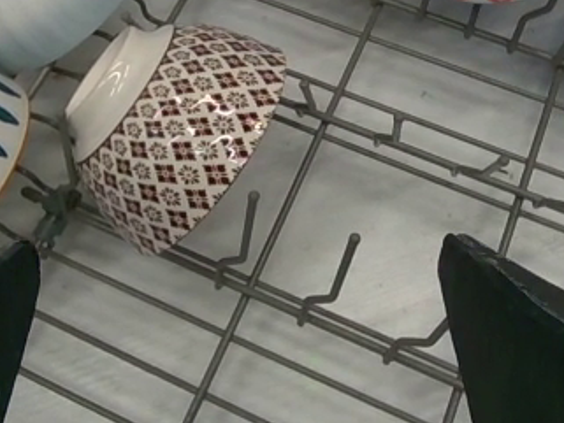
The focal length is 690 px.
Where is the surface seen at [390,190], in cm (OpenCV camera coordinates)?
(5.9, -1.2, 37.4)

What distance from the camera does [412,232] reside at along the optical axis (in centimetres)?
36.7

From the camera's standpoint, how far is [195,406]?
32.7 centimetres

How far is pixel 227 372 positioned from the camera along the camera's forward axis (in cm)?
34.3

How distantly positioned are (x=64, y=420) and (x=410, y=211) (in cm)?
20.3

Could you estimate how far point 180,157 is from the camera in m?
0.268

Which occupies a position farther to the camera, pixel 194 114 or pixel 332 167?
pixel 332 167

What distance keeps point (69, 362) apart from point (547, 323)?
11.59 inches

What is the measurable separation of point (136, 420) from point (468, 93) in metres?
0.247

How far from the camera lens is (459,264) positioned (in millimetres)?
136

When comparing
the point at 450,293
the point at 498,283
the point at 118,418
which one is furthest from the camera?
the point at 118,418

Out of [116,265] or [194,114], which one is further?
[116,265]

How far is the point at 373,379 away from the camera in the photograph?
0.340 meters

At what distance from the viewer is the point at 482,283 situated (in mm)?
123

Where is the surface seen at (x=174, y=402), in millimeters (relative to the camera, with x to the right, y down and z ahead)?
(-52, 91, 340)

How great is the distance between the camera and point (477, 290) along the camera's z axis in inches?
4.94

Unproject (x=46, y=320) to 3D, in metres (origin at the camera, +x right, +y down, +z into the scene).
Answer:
(-0.117, 0.053, 0.346)

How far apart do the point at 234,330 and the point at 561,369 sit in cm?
25.6

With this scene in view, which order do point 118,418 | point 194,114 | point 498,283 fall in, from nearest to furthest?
point 498,283, point 194,114, point 118,418

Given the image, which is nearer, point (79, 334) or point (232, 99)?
point (232, 99)

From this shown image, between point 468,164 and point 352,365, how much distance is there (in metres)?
0.125

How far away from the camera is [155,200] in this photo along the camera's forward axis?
0.277 metres

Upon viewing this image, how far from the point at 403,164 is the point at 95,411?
0.199 meters
